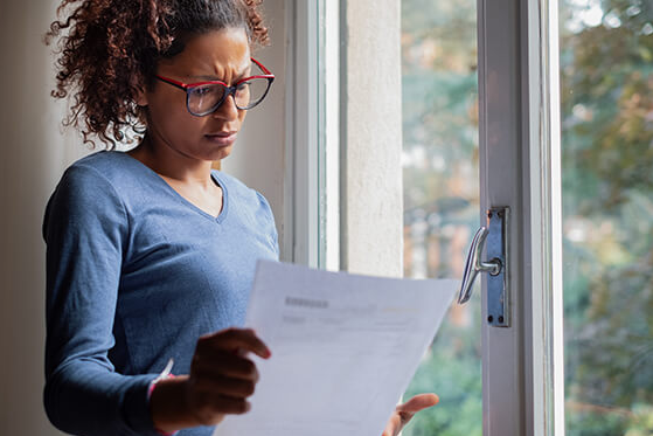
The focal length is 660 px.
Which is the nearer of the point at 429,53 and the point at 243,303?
the point at 243,303

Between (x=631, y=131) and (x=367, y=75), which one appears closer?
(x=631, y=131)

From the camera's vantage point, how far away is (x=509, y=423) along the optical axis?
3.37 feet

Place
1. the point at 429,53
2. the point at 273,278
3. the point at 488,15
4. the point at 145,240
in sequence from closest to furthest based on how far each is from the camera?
the point at 273,278 < the point at 145,240 < the point at 488,15 < the point at 429,53

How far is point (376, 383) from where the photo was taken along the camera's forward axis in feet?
2.25

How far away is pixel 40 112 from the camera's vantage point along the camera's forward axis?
1.15 m

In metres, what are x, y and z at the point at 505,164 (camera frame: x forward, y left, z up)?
(1.05, -0.29, 0.09)

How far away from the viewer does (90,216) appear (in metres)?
0.81

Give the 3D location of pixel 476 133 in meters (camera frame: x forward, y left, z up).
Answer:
(1.16, -0.26, 0.15)

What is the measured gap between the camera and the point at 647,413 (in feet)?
2.99

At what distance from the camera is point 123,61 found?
3.12ft

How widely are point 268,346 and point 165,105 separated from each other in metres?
0.49

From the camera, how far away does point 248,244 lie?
99 centimetres

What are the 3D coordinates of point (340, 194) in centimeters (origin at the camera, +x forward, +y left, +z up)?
(155, -3, 6)

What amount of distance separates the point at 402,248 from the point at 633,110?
597mm

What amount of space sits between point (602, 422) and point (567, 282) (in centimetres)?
21

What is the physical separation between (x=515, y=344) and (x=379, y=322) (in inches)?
19.6

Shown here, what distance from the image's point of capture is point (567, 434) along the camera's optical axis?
100 centimetres

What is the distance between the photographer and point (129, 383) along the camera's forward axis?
2.15 ft

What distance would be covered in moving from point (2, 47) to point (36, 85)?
3.1 inches

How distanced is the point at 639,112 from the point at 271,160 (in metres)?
0.84

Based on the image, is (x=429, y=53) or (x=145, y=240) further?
(x=429, y=53)

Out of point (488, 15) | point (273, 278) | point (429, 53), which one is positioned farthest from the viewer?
point (429, 53)
